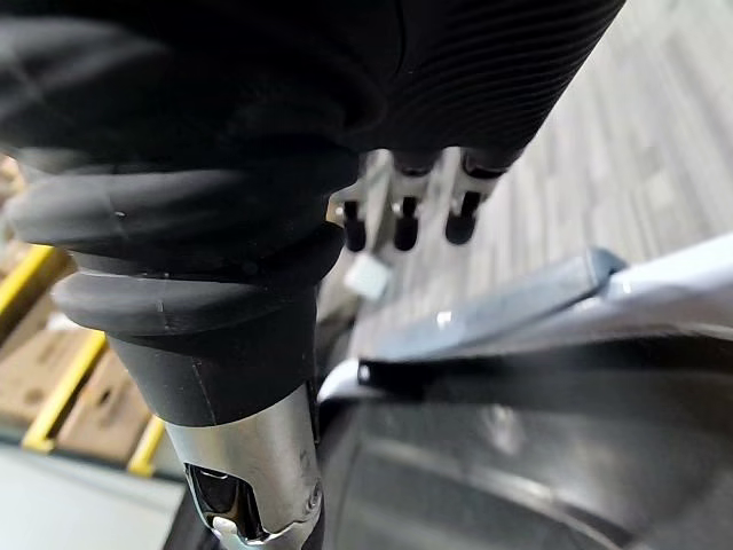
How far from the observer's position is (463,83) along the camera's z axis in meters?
0.069

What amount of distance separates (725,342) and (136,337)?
7.37 inches

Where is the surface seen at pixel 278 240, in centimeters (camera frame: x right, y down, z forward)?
(-1.4, -0.9, 6.1)

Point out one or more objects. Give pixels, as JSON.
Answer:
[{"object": "housing", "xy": [515, 460]}]

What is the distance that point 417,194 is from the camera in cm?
15.0

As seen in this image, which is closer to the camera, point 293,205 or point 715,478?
point 293,205

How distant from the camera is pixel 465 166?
123 mm

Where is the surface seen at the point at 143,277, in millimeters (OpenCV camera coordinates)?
(-34, -2, 56)

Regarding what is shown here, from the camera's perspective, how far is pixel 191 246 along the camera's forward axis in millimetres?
53

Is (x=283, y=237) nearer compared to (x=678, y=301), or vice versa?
(x=283, y=237)

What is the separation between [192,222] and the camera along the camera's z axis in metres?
0.050

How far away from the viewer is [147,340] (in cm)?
6.3

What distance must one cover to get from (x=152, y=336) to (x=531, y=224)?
3.198ft

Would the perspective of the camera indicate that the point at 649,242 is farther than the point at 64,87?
Yes

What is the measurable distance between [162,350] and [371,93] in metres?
0.060

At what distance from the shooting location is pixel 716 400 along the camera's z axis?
0.120 m

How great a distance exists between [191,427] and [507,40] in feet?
0.315

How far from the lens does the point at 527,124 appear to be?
0.269 feet
